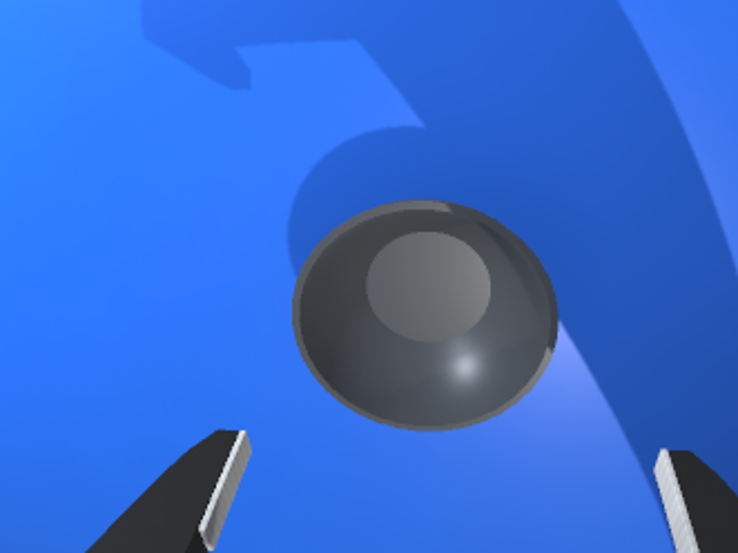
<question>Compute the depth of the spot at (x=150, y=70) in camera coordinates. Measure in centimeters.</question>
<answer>22.1 cm.</answer>
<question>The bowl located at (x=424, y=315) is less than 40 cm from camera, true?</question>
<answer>Yes.</answer>
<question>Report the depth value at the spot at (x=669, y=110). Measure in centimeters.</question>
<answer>19.7 cm.</answer>
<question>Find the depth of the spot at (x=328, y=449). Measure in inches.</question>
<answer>11.7 in.</answer>
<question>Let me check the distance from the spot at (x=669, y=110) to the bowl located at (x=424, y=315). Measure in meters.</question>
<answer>0.130 m.</answer>
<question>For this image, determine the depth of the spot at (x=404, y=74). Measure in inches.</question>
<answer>8.2 in.</answer>
